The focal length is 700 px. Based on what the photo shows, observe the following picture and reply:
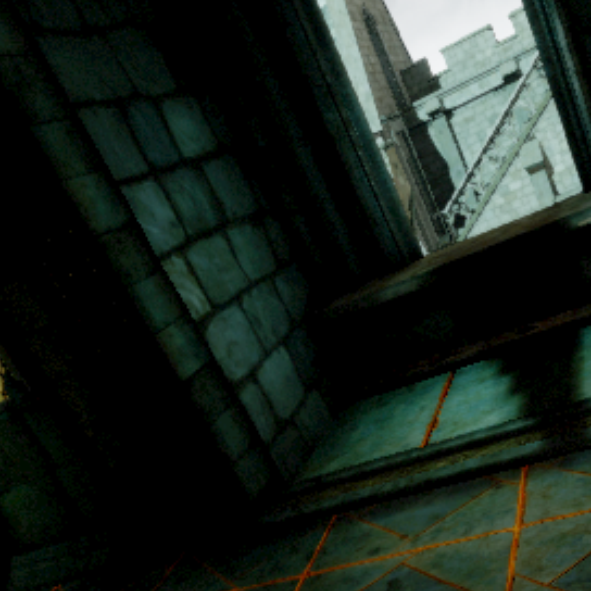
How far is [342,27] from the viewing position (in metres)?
28.9

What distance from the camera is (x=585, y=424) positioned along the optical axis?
3.29m

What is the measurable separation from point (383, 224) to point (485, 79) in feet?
85.3

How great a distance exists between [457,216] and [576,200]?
89.1 feet

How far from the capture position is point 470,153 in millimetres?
30388

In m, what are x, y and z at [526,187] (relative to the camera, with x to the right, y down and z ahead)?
(9.18, -4.19, 27.49)

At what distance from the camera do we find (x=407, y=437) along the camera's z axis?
4178 millimetres

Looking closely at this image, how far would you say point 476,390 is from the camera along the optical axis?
4373 millimetres

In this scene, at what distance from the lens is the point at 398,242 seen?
5456 mm

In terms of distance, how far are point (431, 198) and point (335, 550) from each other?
28617 mm

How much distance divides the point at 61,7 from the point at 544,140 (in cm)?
2531

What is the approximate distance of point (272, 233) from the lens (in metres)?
5.41

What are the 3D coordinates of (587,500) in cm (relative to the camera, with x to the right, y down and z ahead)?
(124, 85, 270)

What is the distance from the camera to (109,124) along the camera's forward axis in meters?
4.24

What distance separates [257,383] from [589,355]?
208 centimetres

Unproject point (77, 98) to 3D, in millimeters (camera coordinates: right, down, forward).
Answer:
(-1087, -976, 4091)

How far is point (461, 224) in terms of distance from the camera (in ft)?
103
